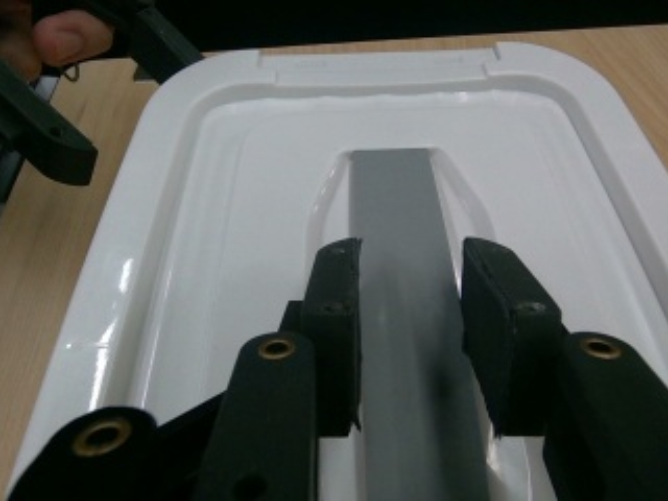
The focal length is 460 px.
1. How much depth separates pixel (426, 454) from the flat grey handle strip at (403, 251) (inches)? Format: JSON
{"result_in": 1.1}
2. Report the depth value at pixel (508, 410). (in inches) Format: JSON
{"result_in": 2.9}
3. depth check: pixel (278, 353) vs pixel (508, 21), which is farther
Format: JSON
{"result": "pixel (508, 21)"}
